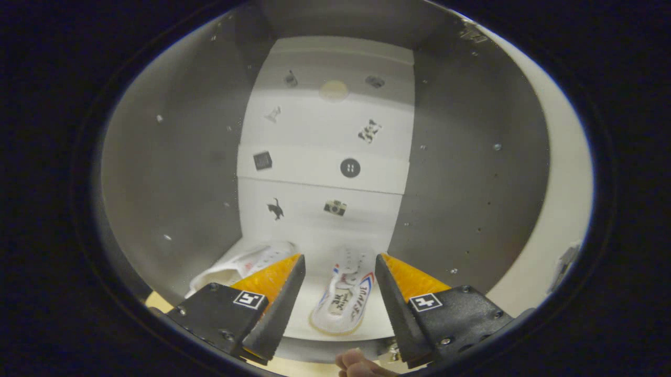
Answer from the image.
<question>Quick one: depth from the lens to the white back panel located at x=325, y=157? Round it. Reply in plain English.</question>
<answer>The white back panel located at x=325, y=157 sits 31 centimetres from the camera.</answer>
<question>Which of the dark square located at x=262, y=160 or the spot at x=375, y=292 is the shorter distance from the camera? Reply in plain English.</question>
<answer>Of the dark square located at x=262, y=160 and the spot at x=375, y=292, the camera is closer to the spot at x=375, y=292.</answer>
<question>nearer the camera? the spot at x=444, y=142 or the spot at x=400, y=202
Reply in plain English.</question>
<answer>Depth-wise, of the spot at x=444, y=142 and the spot at x=400, y=202, the nearer is the spot at x=444, y=142.</answer>
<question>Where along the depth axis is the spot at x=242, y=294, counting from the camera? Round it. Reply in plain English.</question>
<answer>From the viewpoint of this photo, the spot at x=242, y=294 is 7 centimetres away.</answer>
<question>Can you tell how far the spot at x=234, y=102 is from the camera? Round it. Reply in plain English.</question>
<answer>The camera depth at the spot at x=234, y=102 is 23 centimetres.</answer>
